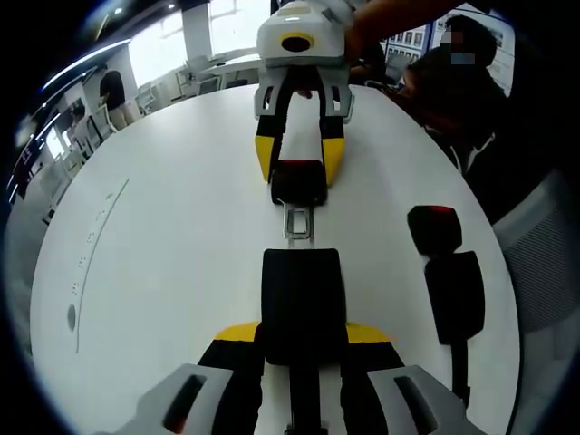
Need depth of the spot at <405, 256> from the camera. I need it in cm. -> 15.1 centimeters
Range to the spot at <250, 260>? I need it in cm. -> 15.1 centimeters
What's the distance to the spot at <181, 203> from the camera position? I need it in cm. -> 18.8 centimeters
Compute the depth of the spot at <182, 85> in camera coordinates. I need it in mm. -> 2554 millimeters
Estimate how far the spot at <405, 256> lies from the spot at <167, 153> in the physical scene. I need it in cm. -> 37.3 centimeters
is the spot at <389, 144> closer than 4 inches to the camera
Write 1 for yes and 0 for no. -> 0
